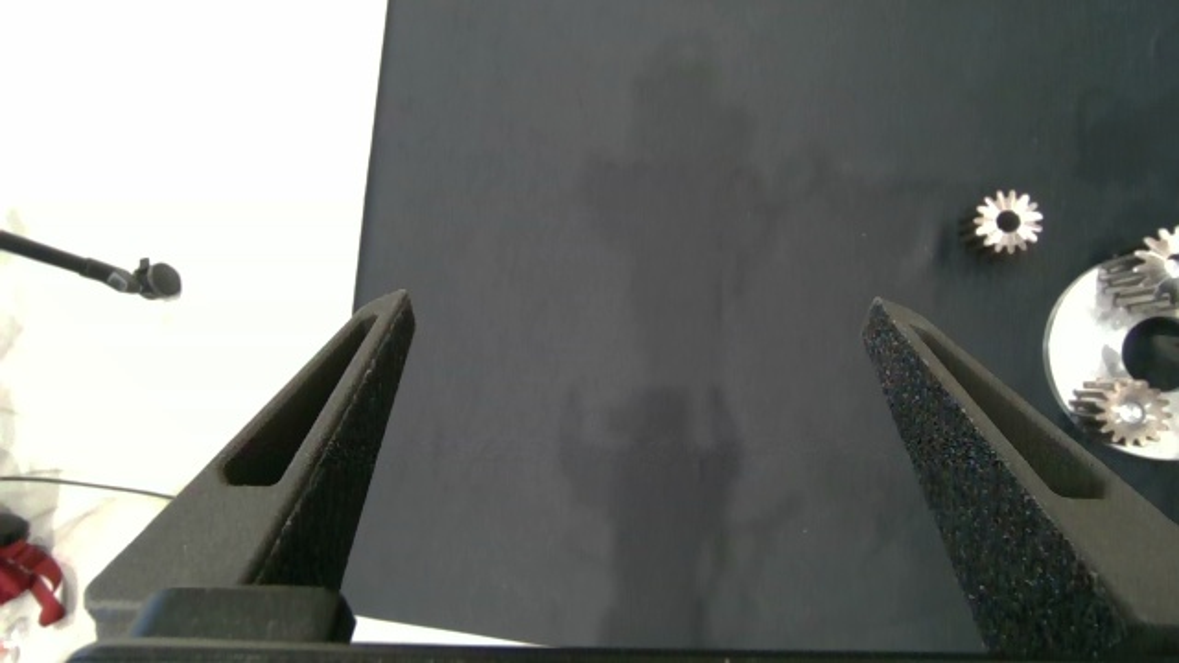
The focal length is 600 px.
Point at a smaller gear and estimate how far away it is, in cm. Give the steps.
Position in the image: (1119, 406)
Edge pixels: (1120, 378), (1120, 444)
Apparent span = 444 − 378 = 66 px
True span ≈ 4.2 cm
Depth = focal length × true span ÷ apparent span = 600 × 4.2 ÷ 66 = 38.2 cm
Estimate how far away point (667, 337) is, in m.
0.444
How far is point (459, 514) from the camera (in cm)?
45.6
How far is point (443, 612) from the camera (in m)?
0.452
